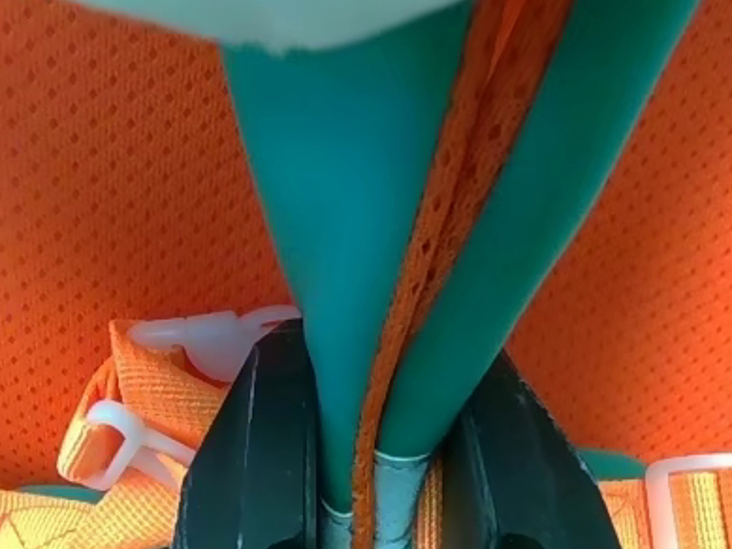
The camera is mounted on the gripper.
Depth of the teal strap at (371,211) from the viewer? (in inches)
3.2 in.
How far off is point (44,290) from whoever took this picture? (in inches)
5.0 in.
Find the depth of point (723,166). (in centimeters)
12.4 cm.
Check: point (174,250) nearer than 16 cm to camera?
Yes.
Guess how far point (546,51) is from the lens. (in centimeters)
7.2 cm.
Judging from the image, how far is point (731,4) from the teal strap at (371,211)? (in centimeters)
6.9 cm.
